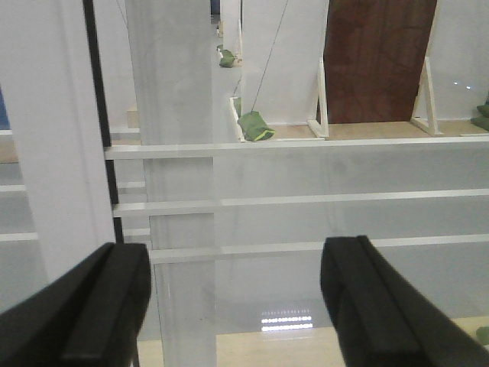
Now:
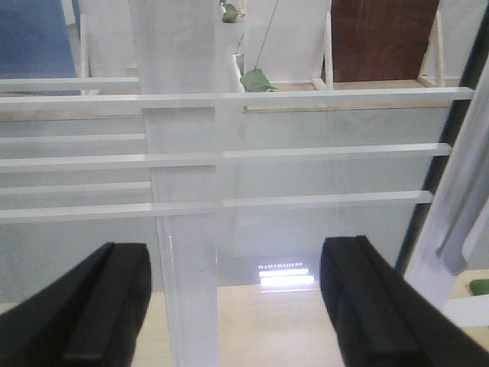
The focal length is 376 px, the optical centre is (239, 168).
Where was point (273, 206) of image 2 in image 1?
[272, 252]
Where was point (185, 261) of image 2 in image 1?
[183, 310]
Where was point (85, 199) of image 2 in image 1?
[84, 247]
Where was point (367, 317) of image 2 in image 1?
on the gripper
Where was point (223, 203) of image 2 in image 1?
[221, 250]
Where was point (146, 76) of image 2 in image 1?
[147, 129]
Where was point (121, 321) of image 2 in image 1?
on the gripper
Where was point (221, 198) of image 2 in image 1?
[219, 245]
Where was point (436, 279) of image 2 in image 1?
hidden
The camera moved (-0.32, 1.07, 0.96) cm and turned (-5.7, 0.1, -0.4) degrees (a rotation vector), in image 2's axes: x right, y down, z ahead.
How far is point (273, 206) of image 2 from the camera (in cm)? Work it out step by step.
Match in image 1: (272, 252)
Lens distortion: small
Corrected for the turn = (272, 252) rotated by (5.7, -0.1, 0.4) degrees = (270, 214)
Shift in y = 214 - 206 = 8 px, too small to triangulate
Depth ~ 44.9 cm
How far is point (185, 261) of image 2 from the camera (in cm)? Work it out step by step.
Match in image 1: (183, 310)
Lens distortion: small
Corrected for the turn = (183, 310) rotated by (5.7, -0.1, 0.4) degrees = (183, 268)
Shift in y = 268 - 261 = 7 px, too small to triangulate
Depth ~ 48.6 cm
